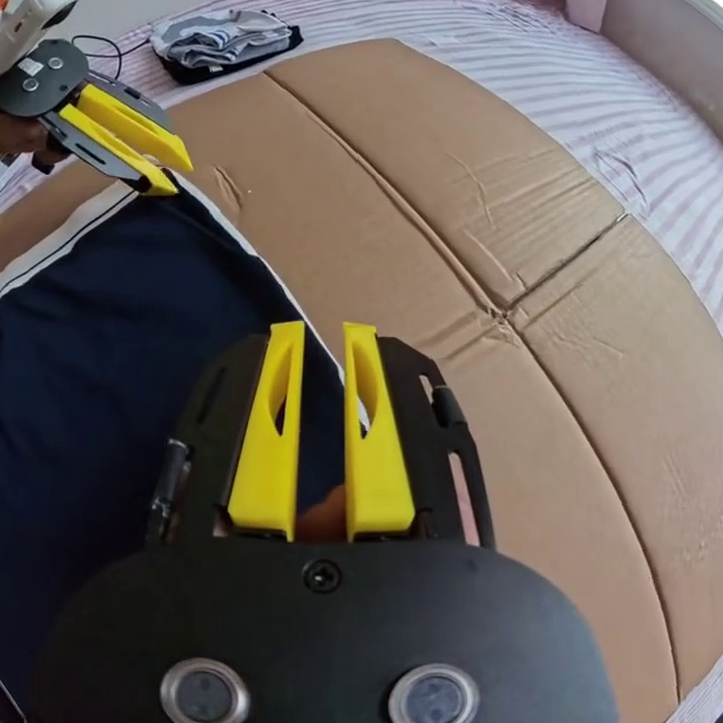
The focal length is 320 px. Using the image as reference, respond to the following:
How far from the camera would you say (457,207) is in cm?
34.9

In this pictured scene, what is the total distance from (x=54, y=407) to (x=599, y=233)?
2.306 ft

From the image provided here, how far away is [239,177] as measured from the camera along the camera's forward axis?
0.352 m

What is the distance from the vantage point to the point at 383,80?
0.430 m

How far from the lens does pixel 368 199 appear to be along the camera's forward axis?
0.347 meters

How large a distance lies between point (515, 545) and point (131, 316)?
1.429 ft

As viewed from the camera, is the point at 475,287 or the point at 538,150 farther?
the point at 538,150

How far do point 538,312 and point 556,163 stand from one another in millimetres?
277

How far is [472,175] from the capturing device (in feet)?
1.201

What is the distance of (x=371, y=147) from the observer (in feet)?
1.226

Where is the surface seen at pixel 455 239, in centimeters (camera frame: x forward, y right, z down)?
(33.6, 10.8, -13.4)

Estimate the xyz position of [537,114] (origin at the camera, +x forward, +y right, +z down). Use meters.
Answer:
(0.466, 0.366, -0.468)

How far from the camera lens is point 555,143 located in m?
0.402

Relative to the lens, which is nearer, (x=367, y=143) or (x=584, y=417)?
(x=584, y=417)

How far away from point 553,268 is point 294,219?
30.9 centimetres

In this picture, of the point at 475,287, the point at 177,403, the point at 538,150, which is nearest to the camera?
the point at 177,403

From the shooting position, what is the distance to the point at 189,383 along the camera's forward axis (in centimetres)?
26.2

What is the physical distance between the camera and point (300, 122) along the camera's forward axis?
0.389 m

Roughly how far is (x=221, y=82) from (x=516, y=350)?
707 mm

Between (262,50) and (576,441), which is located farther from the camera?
(262,50)

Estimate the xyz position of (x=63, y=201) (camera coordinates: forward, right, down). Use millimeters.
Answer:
(328, -480, -253)

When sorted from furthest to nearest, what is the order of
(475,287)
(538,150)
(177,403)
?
(538,150) > (475,287) > (177,403)

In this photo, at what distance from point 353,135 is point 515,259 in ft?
0.912
